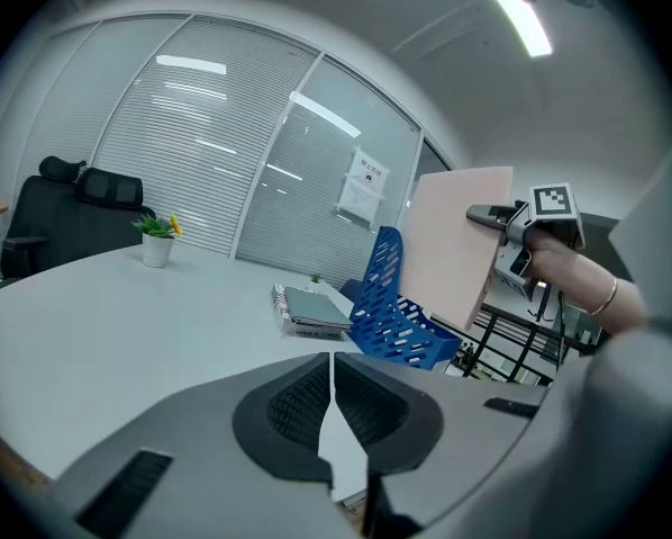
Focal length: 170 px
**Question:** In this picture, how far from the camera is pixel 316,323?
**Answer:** 35.7 cm.

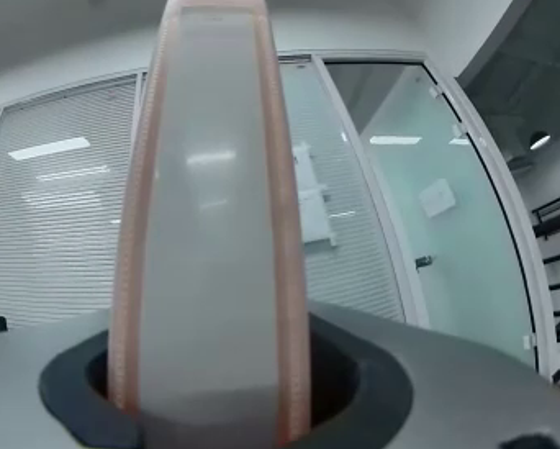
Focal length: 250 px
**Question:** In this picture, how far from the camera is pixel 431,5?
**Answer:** 140.7 cm.

